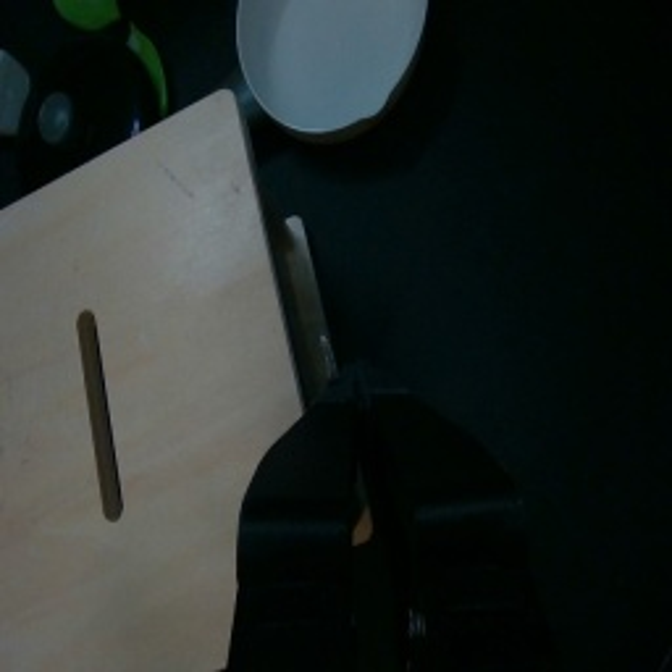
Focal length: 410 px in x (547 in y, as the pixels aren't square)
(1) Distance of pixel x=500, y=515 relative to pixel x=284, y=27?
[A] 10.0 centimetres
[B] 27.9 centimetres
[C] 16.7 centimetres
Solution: B
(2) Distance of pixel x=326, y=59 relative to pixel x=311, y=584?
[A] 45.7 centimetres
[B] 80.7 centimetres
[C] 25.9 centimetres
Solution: C
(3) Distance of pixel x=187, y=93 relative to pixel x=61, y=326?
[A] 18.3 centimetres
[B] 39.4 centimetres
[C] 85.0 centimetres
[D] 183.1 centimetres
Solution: A
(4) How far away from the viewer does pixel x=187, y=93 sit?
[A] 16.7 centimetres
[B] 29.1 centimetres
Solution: B
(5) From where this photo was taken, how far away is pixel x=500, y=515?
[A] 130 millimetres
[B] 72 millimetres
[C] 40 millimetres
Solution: B
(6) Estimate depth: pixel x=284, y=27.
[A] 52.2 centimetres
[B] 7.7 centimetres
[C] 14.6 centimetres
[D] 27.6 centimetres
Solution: D
